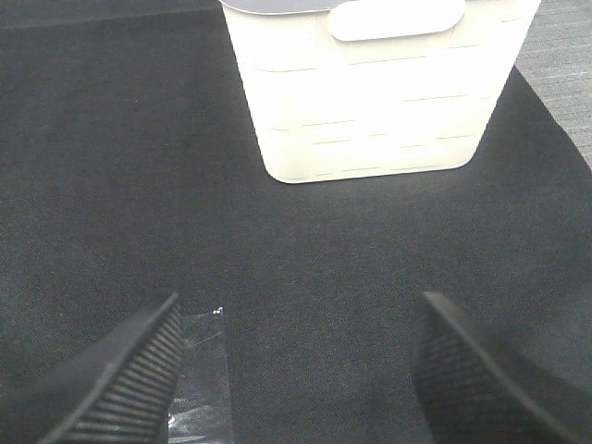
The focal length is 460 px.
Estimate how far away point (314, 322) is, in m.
0.373
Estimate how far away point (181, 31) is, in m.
0.643
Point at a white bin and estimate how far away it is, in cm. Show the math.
Location: (363, 87)
Opposite edges: (245, 91), (500, 91)
Span in the image = 500 - 245 = 255 px
True span: about 20.9 cm
Distance from the camera = focal length * true span / span in the image = 460 * 20.9 / 255 = 37.7 cm
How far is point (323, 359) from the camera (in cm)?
35.4
